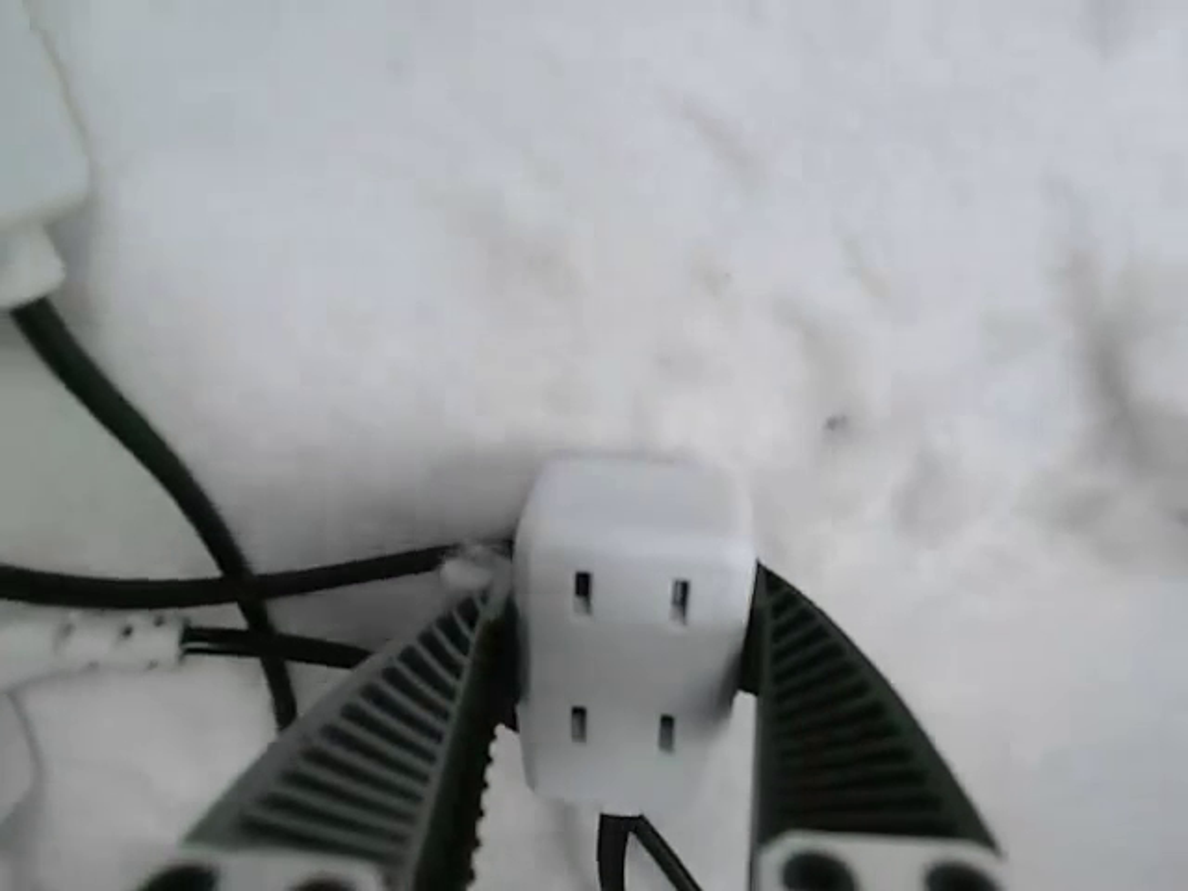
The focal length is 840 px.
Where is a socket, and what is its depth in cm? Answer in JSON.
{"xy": [632, 650], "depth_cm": 11.7}
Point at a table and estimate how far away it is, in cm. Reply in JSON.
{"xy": [836, 223], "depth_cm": 11.9}
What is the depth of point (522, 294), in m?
0.120
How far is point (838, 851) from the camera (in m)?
0.075
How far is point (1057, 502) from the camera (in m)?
0.135
